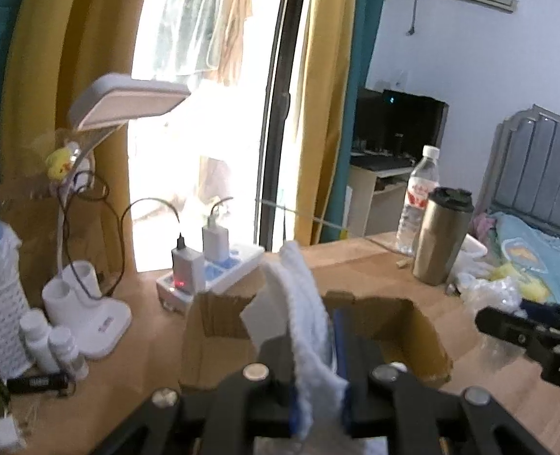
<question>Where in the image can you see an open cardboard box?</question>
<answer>(218, 331)</answer>
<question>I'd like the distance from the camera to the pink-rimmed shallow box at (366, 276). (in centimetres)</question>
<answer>Not in the image.</answer>
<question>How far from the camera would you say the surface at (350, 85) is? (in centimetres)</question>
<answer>107.3 cm.</answer>
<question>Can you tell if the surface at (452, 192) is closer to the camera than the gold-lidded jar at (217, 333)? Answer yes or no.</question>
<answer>Not visible.</answer>
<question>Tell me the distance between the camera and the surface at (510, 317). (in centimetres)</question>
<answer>14.2 cm.</answer>
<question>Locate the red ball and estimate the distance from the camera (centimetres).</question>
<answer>No red ball in this image.</answer>
